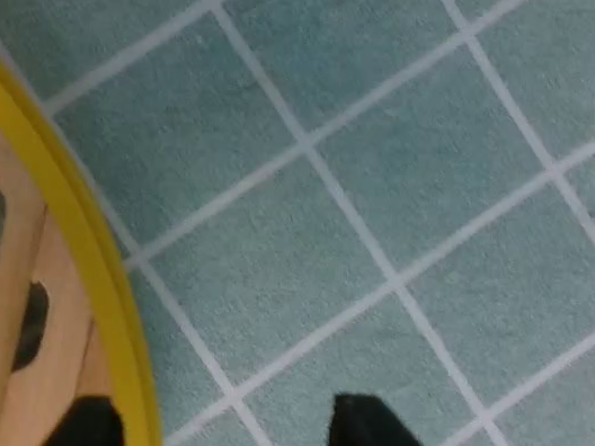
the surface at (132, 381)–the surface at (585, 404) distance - 4.8 inches
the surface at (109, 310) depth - 7.1 inches
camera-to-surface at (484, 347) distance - 9.8 inches
